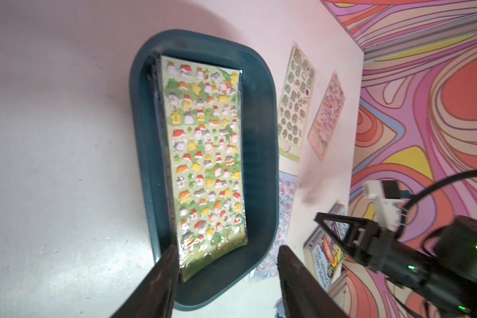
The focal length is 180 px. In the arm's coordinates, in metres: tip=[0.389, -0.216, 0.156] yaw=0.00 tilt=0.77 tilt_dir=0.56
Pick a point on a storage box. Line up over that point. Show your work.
Storage box: pixel (264, 123)
Spot straight below the gripper: (158, 201)
Offset right in the image ≈ 0.131 m
Offset up in the image ≈ 0.077 m
Image right, in the arm's axes = (cos(yaw), sin(yaw)) = (cos(0.00), sin(0.00)) = (1.000, 0.000)
Image up, in the arm's axes = (-sin(yaw), cos(yaw)) = (0.000, 1.000)
Move = offset right · image right + offset up · image up = 0.131 · (1.000, 0.000) + 0.077 · (0.000, 1.000) = (0.131, 0.077) m
New position = tip + move = (0.389, -0.216) + (0.131, 0.077) = (0.520, -0.139) m
Length of the move = √(0.131² + 0.077²) = 0.152 m
Lined up before the move (within 0.02 m)? 0.152 ≥ 0.02, so no
